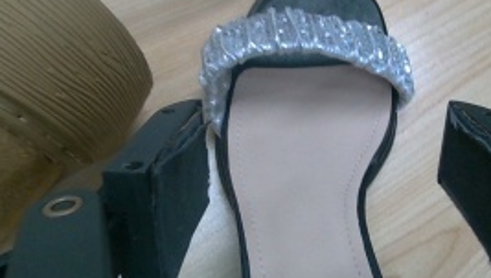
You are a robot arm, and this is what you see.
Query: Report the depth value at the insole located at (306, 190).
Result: 15.9 cm
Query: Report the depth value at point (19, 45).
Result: 11.5 cm
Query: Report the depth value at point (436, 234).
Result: 17.8 cm
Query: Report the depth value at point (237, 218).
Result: 15.0 cm
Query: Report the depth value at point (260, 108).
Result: 18.2 cm
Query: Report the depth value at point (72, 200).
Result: 7.8 cm
